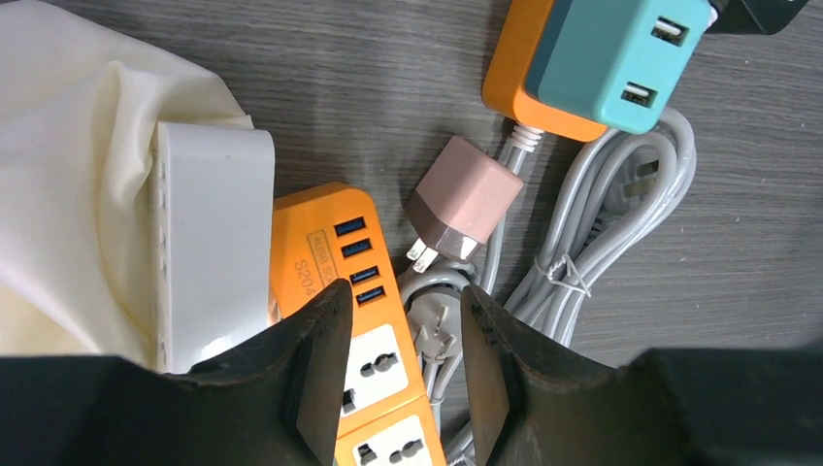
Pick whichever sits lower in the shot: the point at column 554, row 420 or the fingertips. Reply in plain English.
The point at column 554, row 420 is lower in the shot.
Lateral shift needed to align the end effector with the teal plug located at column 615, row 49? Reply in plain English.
Around 6 cm right.
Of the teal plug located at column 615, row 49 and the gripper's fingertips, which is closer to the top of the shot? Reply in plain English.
The teal plug located at column 615, row 49 is nearer the top of the shot than the gripper's fingertips.
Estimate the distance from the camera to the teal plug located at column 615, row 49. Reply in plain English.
I'd say 12 cm.
